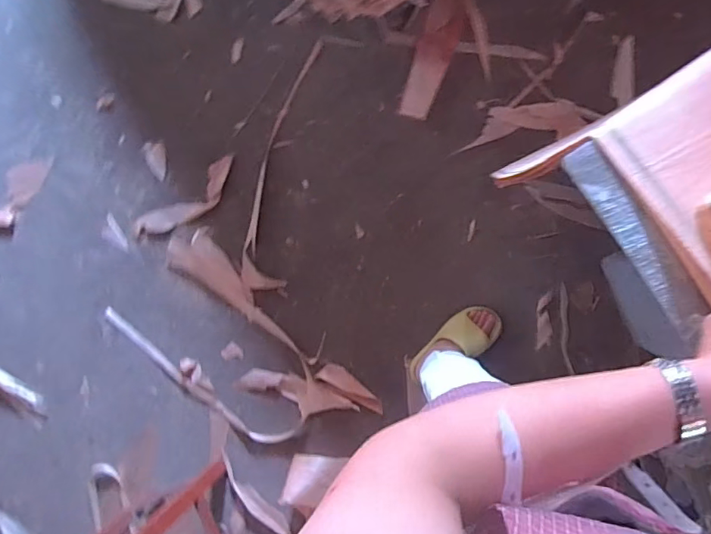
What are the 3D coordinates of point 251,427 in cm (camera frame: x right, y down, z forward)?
(-26.9, 41.5, 126.5)

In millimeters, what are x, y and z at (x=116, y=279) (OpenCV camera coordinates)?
(-646, 35, 1345)

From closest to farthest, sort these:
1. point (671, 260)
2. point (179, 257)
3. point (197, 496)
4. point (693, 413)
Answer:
point (693, 413)
point (671, 260)
point (197, 496)
point (179, 257)

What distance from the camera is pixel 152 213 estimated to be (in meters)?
1.293

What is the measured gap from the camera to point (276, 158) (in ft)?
4.154

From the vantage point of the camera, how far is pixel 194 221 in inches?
50.12

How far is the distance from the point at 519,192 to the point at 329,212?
0.473 m

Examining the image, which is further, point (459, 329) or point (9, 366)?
point (9, 366)

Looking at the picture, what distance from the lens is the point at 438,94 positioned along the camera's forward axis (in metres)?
1.188

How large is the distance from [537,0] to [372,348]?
93.8 centimetres

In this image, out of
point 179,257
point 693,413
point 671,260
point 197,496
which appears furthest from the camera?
point 179,257

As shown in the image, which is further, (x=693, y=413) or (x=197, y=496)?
(x=197, y=496)

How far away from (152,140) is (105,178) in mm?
161

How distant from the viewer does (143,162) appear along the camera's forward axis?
1.322m

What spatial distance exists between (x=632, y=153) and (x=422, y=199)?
0.763 metres

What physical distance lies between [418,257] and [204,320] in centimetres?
58.1

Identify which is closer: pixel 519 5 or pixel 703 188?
pixel 703 188

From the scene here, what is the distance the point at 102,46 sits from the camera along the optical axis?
1.378 metres

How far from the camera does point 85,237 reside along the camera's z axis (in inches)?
53.89

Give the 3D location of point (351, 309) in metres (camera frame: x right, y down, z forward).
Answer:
(-0.009, 0.107, 1.227)

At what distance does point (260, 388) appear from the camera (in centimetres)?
127.1

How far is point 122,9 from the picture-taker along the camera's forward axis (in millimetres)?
1355

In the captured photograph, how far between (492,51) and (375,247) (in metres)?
0.550
